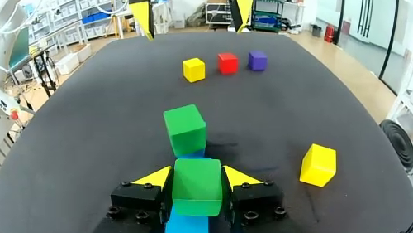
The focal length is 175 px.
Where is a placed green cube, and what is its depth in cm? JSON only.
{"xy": [184, 129], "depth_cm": 13.7}
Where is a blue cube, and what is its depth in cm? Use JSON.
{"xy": [189, 228], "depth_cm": 9.8}
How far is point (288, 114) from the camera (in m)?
0.234
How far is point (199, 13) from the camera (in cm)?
366.8
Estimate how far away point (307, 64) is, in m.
0.376
